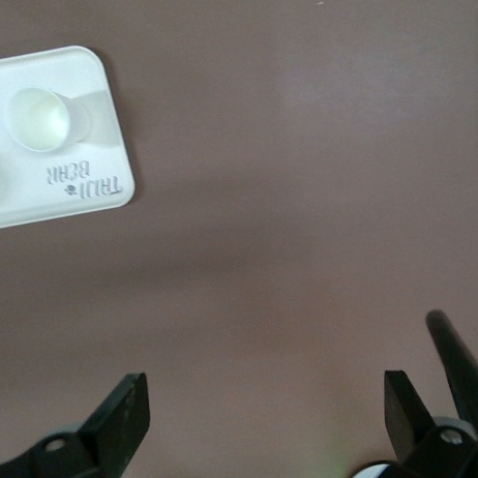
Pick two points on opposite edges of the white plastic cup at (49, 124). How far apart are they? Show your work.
Actual size ≈ 8.0 cm
Edge pixels: (49, 91), (49, 150)
Apparent size = 150 − 91 = 59 px
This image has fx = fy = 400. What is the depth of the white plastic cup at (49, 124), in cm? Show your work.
Distance from the camera = focal length × actual size ÷ apparent size = 400 × 8.0 ÷ 59 = 54.2 cm
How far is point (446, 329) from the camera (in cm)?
17.2
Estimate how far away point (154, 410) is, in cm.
67.2
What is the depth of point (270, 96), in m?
0.556
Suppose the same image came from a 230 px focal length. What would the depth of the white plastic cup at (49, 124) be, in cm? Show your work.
Distance from the camera = focal length × actual size ÷ apparent size = 230 × 8.0 ÷ 59 = 31.2 cm
